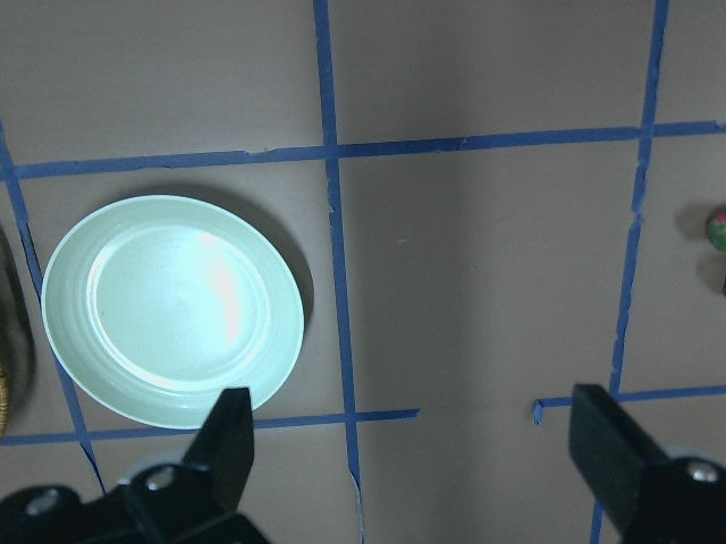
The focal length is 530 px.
From where the picture was taken, the spot at pixel (568, 316) is about 0.448 metres away.
The segment joining the spot at pixel (568, 316) and the spot at pixel (324, 337) has a length of 0.207 metres.
The distance from the camera to the spot at pixel (136, 266) comes out to 0.410 metres.
Going straight from the spot at pixel (277, 99) to the spot at pixel (441, 511) covers 0.406 metres.
Between the spot at pixel (646, 504) and the spot at pixel (197, 422), the more distant from the lens is the spot at pixel (197, 422).
